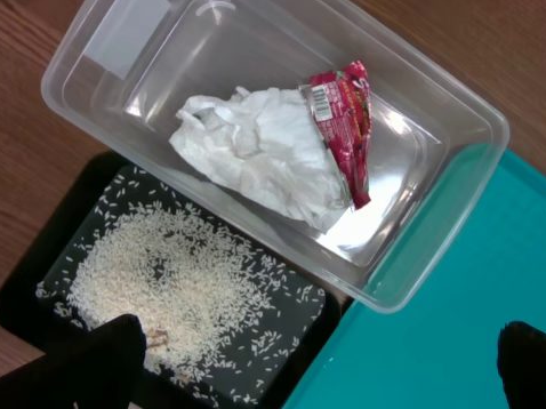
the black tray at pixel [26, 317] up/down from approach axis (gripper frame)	18 centimeters down.
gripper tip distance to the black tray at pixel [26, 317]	39 centimeters.
